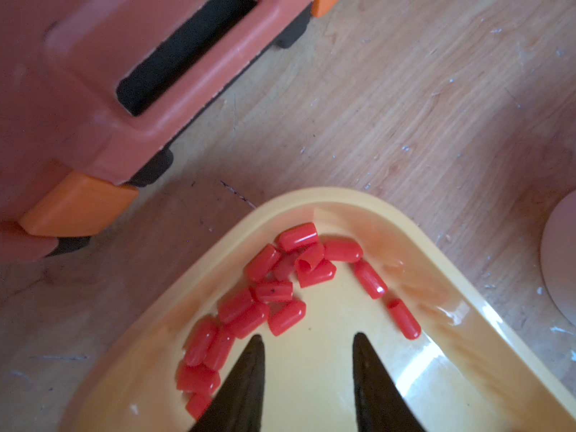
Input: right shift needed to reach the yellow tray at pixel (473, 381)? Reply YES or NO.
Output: YES
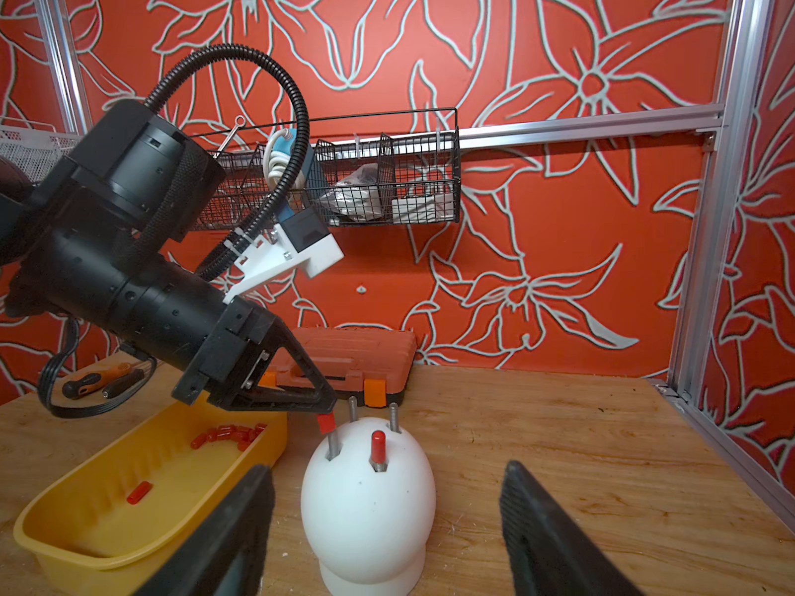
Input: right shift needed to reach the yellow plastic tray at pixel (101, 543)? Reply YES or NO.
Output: NO
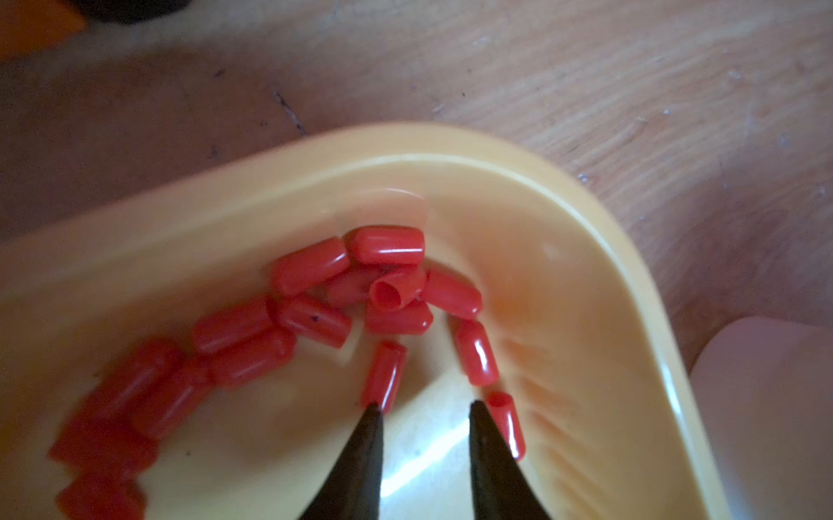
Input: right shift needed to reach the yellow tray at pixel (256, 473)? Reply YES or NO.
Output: NO
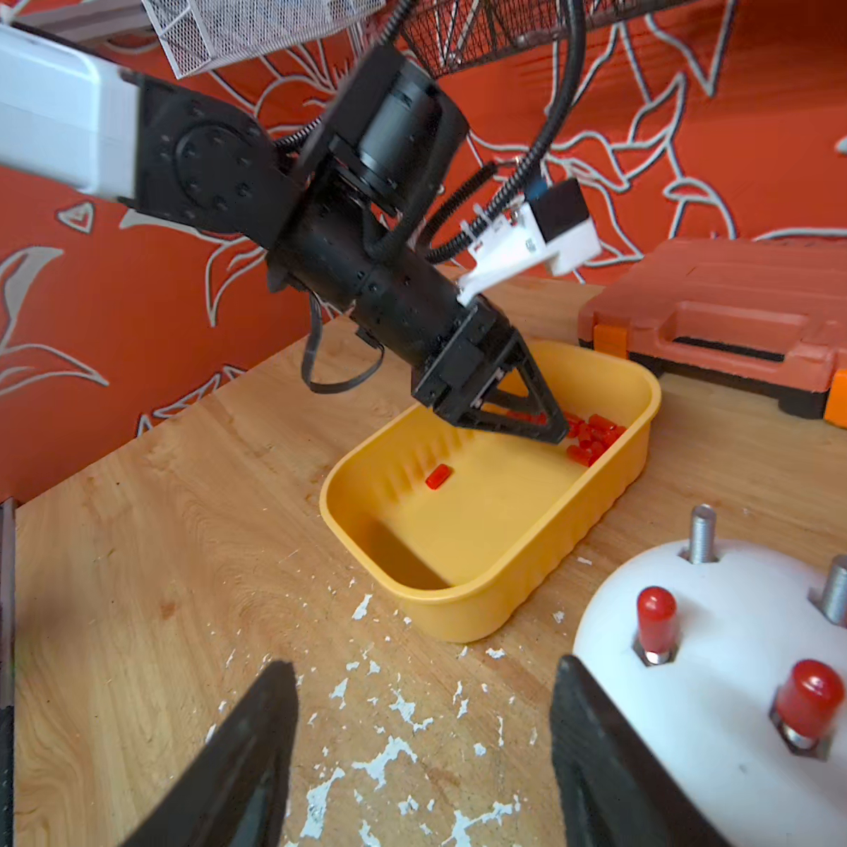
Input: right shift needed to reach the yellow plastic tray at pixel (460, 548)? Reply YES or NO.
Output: YES
